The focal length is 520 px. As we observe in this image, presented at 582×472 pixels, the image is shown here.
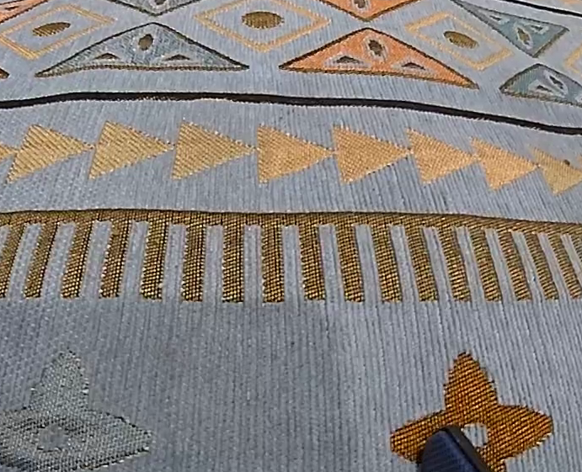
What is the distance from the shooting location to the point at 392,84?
0.206 m

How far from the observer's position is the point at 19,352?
0.112 metres

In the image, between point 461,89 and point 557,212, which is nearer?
point 557,212

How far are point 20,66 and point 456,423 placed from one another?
0.210m

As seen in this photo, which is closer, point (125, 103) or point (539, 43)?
point (125, 103)

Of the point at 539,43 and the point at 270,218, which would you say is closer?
the point at 270,218

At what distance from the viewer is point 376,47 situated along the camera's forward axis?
224 mm

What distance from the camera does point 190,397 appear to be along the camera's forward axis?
0.112m

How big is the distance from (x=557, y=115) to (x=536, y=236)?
0.089m

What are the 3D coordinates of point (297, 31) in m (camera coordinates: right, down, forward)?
(0.006, -0.094, 0.226)

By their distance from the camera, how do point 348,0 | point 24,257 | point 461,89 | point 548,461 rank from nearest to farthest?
point 548,461 → point 24,257 → point 461,89 → point 348,0

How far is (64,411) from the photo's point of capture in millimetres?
105

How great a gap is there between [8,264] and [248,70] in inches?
4.74

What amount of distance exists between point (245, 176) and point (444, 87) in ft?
0.343

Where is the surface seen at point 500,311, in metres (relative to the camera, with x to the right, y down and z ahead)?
(0.060, 0.020, 0.139)

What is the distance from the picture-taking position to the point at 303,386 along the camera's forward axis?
4.64 inches

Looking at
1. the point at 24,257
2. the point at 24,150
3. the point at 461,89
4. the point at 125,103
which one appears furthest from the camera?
the point at 461,89

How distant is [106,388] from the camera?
110 millimetres

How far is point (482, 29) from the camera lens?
258 mm

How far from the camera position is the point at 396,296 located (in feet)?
0.452

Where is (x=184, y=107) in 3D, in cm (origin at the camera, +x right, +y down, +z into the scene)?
(-3.7, -4.7, 18.2)

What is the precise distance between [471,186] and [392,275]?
5.3 cm
